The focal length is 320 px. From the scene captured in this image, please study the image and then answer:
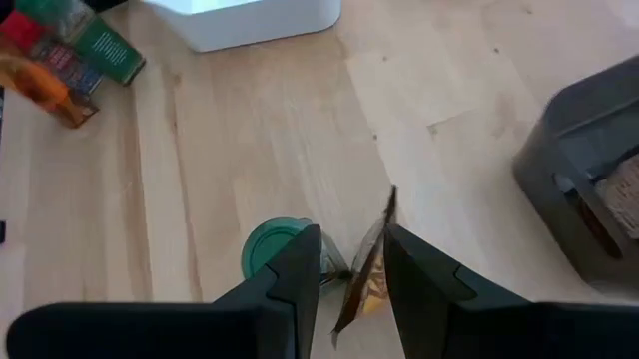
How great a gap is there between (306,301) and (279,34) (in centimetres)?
32.9

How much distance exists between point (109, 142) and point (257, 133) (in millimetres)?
175

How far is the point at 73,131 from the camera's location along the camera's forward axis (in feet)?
1.220

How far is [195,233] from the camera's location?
0.987 ft

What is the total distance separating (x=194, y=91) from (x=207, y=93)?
17mm

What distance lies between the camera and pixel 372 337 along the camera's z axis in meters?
0.246

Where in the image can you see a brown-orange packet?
[365,267]

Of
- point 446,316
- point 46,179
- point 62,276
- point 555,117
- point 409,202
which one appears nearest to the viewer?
point 446,316

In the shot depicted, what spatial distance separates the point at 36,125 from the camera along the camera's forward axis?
0.387 m

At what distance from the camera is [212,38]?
343mm

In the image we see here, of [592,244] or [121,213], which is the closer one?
[592,244]

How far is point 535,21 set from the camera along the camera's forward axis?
29.8cm

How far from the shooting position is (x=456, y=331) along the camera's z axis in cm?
5.8

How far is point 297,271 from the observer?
7.1 centimetres

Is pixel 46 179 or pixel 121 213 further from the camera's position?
pixel 46 179

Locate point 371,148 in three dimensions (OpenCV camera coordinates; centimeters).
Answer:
(4.6, -2.9, 29.2)

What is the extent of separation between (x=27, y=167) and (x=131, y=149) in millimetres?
137

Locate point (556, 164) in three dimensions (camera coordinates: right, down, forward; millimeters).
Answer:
(142, -10, 193)
